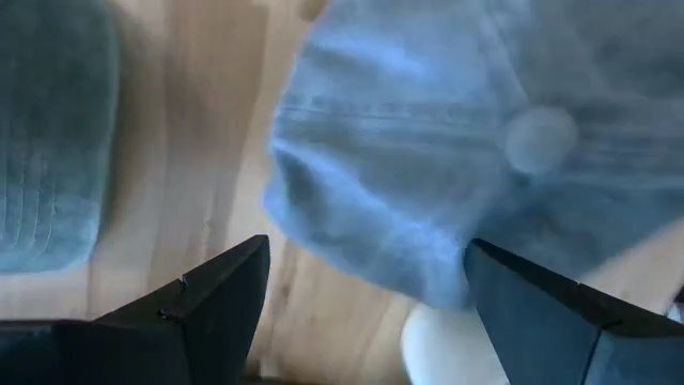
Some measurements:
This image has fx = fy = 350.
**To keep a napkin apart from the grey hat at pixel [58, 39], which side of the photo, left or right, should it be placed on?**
right

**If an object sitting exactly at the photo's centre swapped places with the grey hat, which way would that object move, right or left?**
left

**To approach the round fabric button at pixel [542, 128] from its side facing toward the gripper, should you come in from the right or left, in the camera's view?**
left

